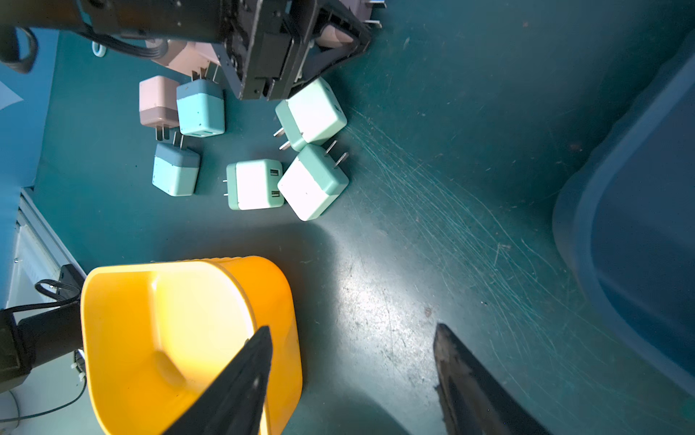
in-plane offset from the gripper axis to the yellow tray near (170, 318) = 0.221 meters left, then 0.161 meters down
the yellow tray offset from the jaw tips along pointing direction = 0.148 meters
